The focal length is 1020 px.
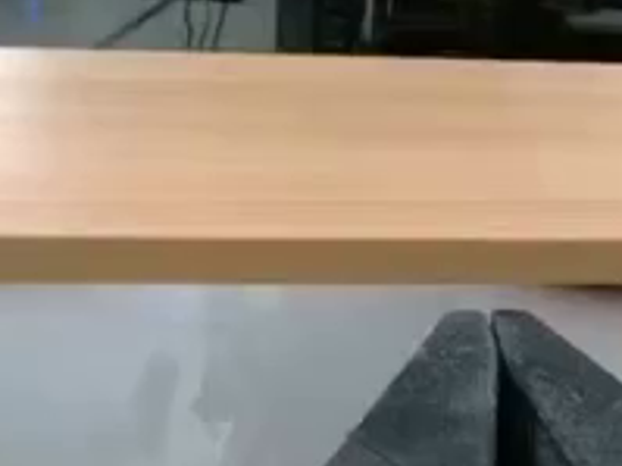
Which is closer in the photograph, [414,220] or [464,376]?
[464,376]

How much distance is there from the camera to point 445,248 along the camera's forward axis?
237mm

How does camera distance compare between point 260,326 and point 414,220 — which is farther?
point 260,326

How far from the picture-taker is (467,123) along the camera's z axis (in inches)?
13.06

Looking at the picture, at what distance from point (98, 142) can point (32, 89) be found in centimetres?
7.3

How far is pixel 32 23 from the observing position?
3.903 metres

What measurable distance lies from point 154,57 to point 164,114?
0.081m

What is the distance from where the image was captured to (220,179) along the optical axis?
272mm

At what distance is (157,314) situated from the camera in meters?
0.513

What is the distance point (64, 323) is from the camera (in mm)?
501

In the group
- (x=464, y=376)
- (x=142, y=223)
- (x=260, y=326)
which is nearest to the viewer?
(x=464, y=376)

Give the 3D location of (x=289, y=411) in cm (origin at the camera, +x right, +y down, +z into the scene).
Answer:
(-0.8, 7.5, 43.2)

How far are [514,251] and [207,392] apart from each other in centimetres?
23.5

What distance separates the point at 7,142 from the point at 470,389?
9.52 inches

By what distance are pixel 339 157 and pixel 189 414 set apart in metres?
0.177

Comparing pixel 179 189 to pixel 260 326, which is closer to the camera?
pixel 179 189

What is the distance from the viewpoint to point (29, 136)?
308 millimetres

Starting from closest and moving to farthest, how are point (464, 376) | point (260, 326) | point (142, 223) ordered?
point (464, 376)
point (142, 223)
point (260, 326)

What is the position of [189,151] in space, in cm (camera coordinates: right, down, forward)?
(-3.4, -2.4, 29.4)

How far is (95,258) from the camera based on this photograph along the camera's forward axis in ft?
0.767

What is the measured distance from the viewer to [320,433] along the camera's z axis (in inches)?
16.46

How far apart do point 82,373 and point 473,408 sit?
0.396 m

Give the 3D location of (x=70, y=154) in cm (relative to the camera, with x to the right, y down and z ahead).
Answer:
(-6.7, -2.2, 28.9)
